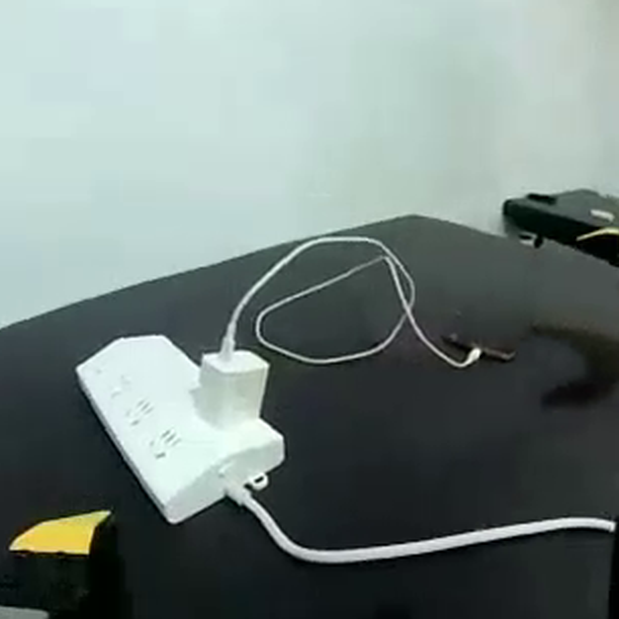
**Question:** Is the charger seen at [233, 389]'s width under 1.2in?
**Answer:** No

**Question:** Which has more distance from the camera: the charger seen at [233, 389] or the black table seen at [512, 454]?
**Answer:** The black table

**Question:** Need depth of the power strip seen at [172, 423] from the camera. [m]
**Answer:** 0.282m

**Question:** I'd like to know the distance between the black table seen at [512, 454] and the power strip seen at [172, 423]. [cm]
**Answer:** 26.5cm

